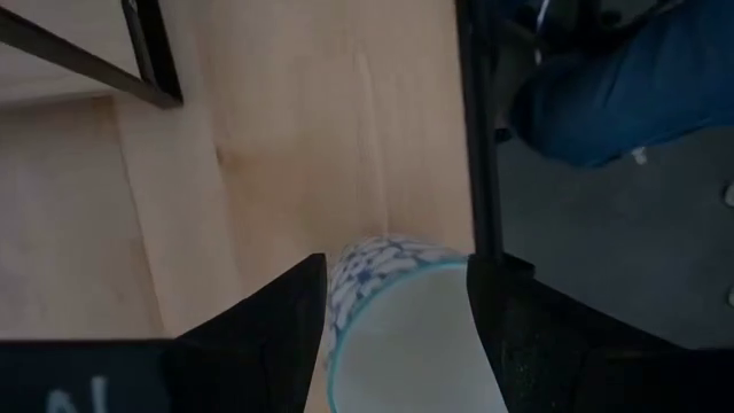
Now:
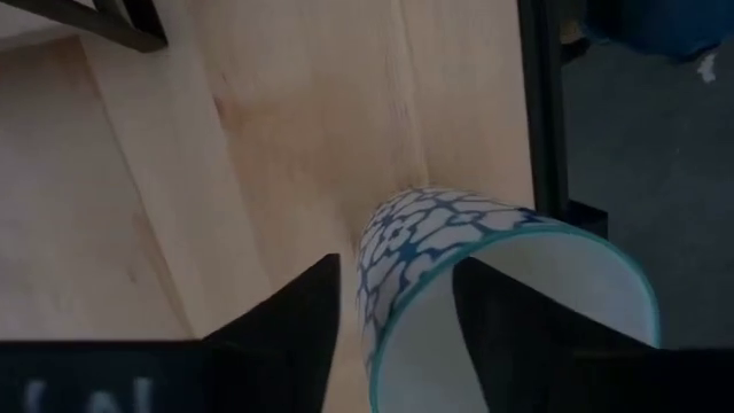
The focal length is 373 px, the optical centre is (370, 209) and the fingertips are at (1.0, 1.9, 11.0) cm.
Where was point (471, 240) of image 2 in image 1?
[409, 268]
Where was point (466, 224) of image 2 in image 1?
[407, 257]
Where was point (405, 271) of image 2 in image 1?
[361, 292]
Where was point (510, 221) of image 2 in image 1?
[438, 255]
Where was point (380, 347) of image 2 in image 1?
[337, 348]
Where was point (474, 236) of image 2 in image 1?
[411, 265]
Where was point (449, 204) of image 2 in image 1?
[398, 244]
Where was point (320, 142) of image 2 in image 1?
[299, 189]
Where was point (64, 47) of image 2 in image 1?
[99, 103]
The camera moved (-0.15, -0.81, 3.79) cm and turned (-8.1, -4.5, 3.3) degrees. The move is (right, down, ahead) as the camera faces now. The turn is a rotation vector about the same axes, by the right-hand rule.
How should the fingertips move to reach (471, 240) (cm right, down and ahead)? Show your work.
In image 1: (409, 268)
Lens distortion: small
Corrected for the turn = (409, 268) rotated by (8.1, 4.5, -3.3) degrees = (440, 212)
Parallax in x = 440 - 471 = -31 px
Pixels from centre = 440 - 370 = 70 px
Depth = (focal length × move right - pixels from centre × move ahead) / parallax = (373 × (-0.15) - 70 × 3.79) / (-31) = (-55.95 - 265.3) / (-31) = -321.25 / (-31) = 10.4 cm
Right of the camera = (x - centre x) × depth / focal length = (471 - 370) × 10.4 / 373 = 2.8 cm
Down from the camera = (y - centre y) × depth / focal length = (240 - 209) × 10.4 / 373 = 0.9 cm
Offset = (right, down, depth) - fingertips = (2.8, 0.9, 10.4) - (1.0, 1.9, 11.0) = (1.8, -1.0, -0.6) cm
Would closing now pinch that exact spot? maybe
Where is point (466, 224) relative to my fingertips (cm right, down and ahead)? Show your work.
In image 1: (407, 257)
Lens distortion: small
Corrected for the turn = (407, 257) rotated by (8.1, 4.5, -3.3) degrees = (438, 201)
Parallax in x = 438 - 466 = -28 px
Pixels from centre = 438 - 370 = 68 px
Depth = (focal length × move right - pixels from centre × move ahead) / parallax = (373 × (-0.15) - 68 × 3.79) / (-28) = (-55.95 - 257.72) / (-28) = -313.67 / (-28) = 11.2 cm
Right of the camera = (x - centre x) × depth / focal length = (466 - 370) × 11.2 / 373 = 2.9 cm
Down from the camera = (y - centre y) × depth / focal length = (224 - 209) × 11.2 / 373 = 0.5 cm
Offset = (right, down, depth) - fingertips = (2.9, 0.5, 11.2) - (1.0, 1.9, 11.0) = (1.9, -1.4, 0.2) cm
Would closing now pinch that exact spot? maybe
